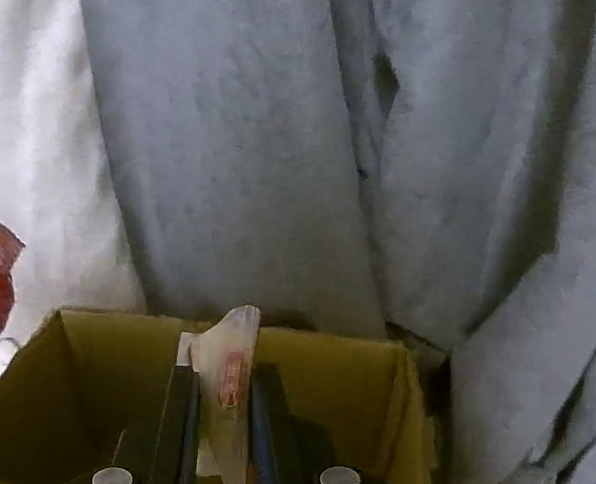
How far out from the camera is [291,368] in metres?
0.317

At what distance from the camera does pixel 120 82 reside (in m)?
0.288

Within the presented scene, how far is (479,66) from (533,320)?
0.371ft

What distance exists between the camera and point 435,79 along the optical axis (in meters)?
0.203

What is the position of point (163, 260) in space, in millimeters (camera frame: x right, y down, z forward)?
(-93, 13, 350)

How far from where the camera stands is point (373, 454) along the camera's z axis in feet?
1.124

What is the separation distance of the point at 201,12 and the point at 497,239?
0.185 m

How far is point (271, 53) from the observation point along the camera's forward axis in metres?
0.208

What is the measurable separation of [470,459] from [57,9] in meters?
0.353

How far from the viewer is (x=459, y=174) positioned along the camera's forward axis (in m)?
0.231

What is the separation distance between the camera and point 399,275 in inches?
10.67

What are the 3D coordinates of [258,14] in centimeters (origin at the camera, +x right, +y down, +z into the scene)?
(-1.4, -9.4, 20.2)

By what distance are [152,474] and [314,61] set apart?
0.561ft

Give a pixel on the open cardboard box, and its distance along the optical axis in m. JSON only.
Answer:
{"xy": [131, 384], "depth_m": 0.336}

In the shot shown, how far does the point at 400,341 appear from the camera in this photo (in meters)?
0.304

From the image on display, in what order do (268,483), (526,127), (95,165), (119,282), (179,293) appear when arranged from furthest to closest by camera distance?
(179,293) > (119,282) > (95,165) > (526,127) > (268,483)

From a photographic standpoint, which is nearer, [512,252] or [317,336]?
[512,252]

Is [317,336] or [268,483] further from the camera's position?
[317,336]

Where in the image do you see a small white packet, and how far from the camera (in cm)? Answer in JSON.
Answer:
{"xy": [228, 384], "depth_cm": 11.4}
